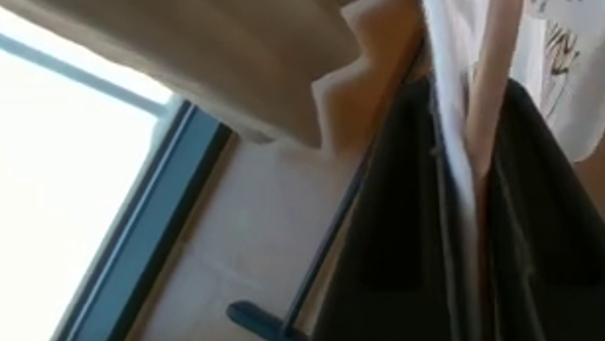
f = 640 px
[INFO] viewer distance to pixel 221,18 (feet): 3.0
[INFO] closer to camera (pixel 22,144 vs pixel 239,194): pixel 22,144
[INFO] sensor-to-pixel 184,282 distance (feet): 4.5
